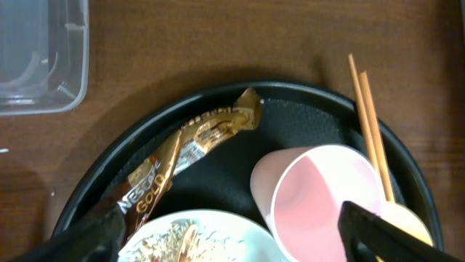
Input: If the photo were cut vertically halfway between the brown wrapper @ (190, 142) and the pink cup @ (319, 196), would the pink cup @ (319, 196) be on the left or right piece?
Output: Right
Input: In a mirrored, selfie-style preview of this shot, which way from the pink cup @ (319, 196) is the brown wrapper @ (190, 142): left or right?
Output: Right
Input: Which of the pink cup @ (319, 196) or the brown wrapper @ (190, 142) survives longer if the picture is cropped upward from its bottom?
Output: The brown wrapper
